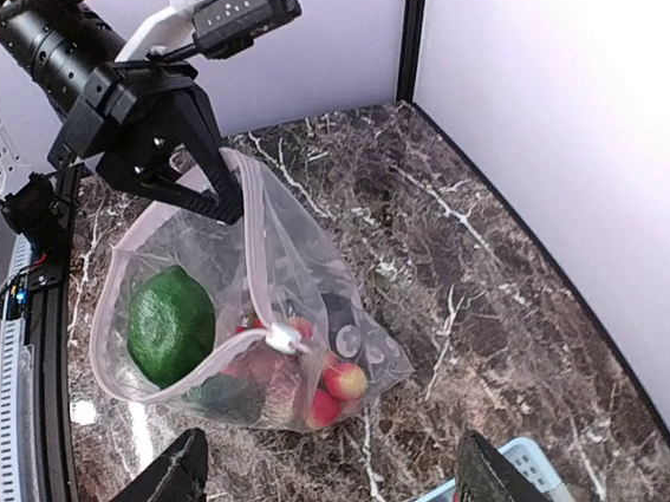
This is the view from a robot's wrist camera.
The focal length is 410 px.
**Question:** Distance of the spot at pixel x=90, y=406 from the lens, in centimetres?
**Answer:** 41.2 centimetres.

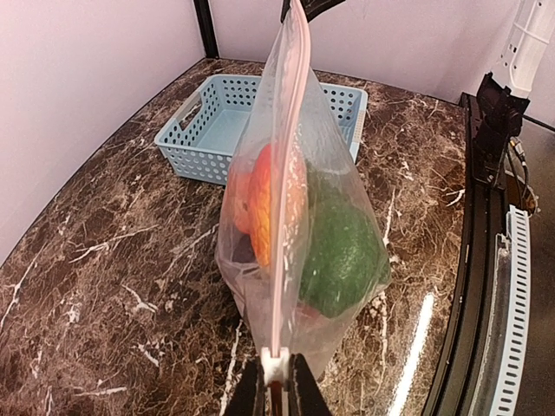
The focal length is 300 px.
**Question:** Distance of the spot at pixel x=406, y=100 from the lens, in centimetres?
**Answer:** 56.7 centimetres.

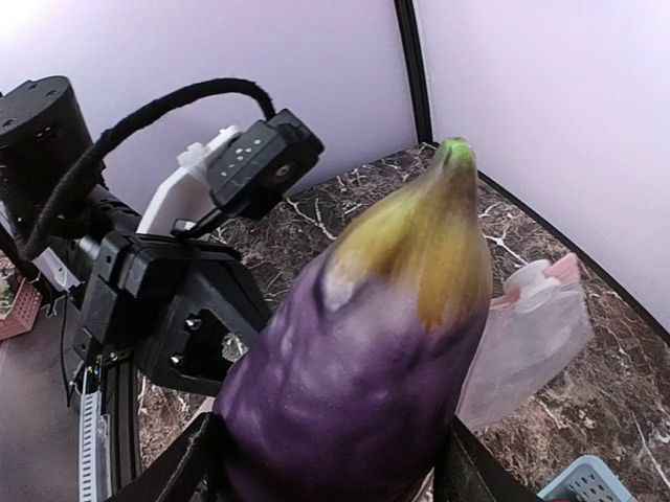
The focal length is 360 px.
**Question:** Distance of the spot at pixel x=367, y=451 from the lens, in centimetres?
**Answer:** 7.0 centimetres.

